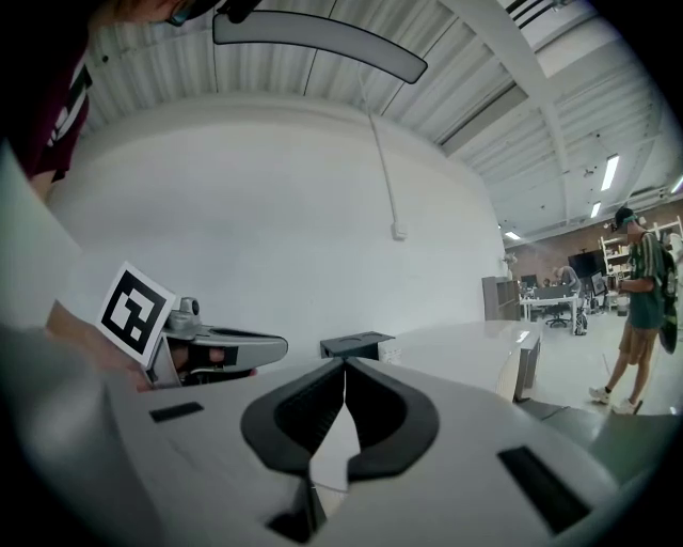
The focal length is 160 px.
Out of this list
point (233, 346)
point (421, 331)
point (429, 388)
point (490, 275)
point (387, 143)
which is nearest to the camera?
point (429, 388)

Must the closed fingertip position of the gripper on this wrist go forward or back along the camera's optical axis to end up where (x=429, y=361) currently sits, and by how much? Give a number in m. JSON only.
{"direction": "forward", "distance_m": 0.347}

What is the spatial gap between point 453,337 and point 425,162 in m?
1.41

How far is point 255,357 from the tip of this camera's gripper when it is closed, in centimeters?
8.4

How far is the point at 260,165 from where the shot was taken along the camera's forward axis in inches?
27.28

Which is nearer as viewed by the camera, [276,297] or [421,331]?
[276,297]

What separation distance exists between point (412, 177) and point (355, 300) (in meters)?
1.02

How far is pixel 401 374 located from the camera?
0.259ft

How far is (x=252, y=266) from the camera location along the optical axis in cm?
62.6

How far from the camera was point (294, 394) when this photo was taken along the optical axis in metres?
0.06

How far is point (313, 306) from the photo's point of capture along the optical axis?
2.275 feet

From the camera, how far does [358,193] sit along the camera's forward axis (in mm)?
863

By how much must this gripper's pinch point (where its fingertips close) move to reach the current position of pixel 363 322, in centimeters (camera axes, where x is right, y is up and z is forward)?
(10.2, -17.7, 65.7)

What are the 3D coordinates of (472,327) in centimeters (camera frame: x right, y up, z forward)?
(72.6, -29.7, 74.6)

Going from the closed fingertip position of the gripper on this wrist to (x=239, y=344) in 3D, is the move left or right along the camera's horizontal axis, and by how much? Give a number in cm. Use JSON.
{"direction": "left", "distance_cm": 8.8}

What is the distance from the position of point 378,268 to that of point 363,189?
0.48m

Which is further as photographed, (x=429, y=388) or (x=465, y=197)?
(x=465, y=197)

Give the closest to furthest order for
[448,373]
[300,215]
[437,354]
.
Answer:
[448,373]
[437,354]
[300,215]

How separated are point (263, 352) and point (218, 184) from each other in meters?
0.88

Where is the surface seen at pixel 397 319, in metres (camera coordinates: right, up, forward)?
(0.291, -0.244, 0.832)

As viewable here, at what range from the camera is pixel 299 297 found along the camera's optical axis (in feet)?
2.23

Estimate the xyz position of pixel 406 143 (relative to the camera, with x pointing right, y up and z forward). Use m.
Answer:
(0.551, 1.161, 1.141)

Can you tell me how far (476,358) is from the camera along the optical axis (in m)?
0.40

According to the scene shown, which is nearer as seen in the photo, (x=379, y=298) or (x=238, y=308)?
(x=238, y=308)

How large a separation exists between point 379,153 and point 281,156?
0.69 metres

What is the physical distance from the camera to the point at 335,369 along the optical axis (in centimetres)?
9.3

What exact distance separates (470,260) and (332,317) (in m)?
1.27
